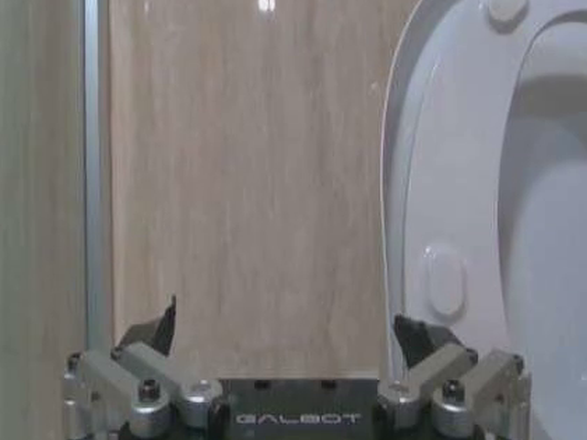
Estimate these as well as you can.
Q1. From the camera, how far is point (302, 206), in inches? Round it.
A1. Estimated at 28in.

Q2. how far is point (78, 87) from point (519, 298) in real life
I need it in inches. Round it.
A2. approx 25in

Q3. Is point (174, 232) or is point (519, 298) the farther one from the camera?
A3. Point (174, 232) is farther.

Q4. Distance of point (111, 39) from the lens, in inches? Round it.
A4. Roughly 29in from the viewpoint.

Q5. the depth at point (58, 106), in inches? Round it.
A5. Estimated at 26in.

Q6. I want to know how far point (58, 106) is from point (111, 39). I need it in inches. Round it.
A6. About 5in apart.

